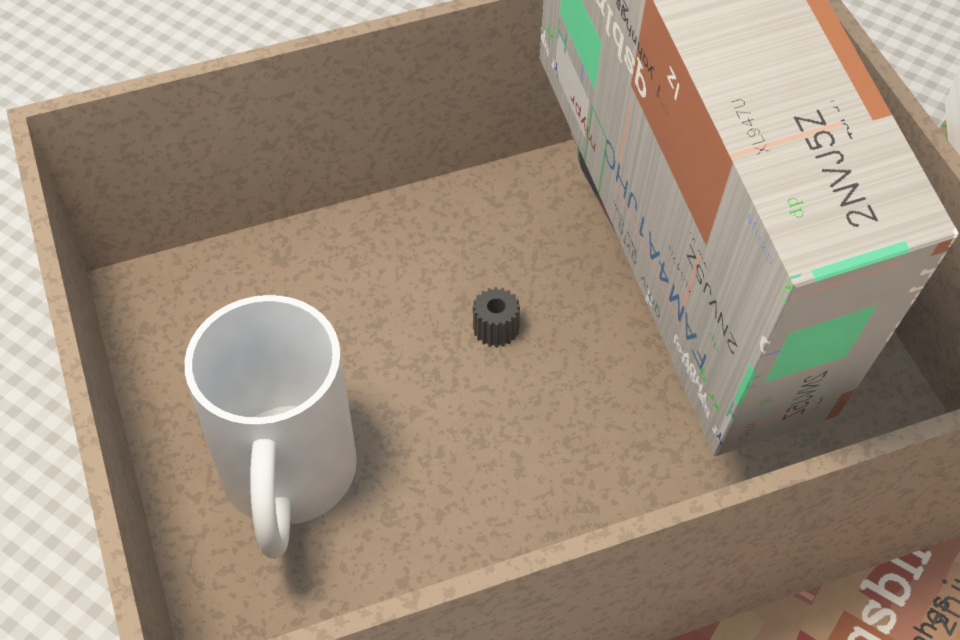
Question: how far is it the gear near <496, 317> to the box near <749, 196>
a) 6in b) 15in c) 10in d) 4in
Answer: c)

Question: how far is it the mug near <268, 379> to the surface at <589, 128>
a) 14in b) 8in
Answer: b)

Question: how far is it the surface at <85, 622> to the surface at <270, 631>
(Unit: inches) A rough figure will do.
Answer: 3in

Question: how far is it the surface at <553, 487> to the surface at <591, 19>
a) 1in b) 9in c) 4in d) 2in
Answer: b)

Question: how far is it the surface at <99, 239> to the surface at <147, 530>
a) 2in b) 4in c) 7in
Answer: c)

Question: Depth to the mug near <268, 379>, please.
a) 14in b) 8in c) 25in d) 5in
Answer: c)

Question: Need depth of the surface at <147, 530> from the camera.
a) 8in b) 24in c) 14in
Answer: b)

Question: Looking at this photo, what's the depth of the gear near <496, 317>?
a) 6in b) 16in c) 27in d) 10in
Answer: c)

